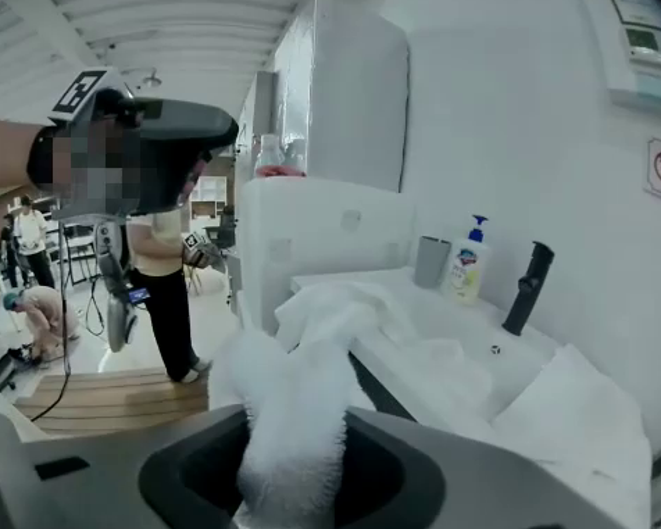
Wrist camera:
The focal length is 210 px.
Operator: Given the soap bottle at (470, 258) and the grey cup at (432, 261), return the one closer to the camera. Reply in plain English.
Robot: Comparing how far the soap bottle at (470, 258) and the grey cup at (432, 261) are from the camera, the nearer is the soap bottle.
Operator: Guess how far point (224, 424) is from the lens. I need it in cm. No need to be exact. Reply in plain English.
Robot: From the viewpoint of this photo, point (224, 424) is 6 centimeters away.
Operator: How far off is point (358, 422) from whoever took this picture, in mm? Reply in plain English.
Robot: Point (358, 422) has a depth from the camera of 75 millimeters.
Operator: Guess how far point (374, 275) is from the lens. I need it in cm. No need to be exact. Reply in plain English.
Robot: From the viewpoint of this photo, point (374, 275) is 58 centimeters away.
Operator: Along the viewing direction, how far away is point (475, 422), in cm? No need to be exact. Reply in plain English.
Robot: The range from the camera to point (475, 422) is 16 centimeters.
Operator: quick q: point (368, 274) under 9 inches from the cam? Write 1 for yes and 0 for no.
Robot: 0
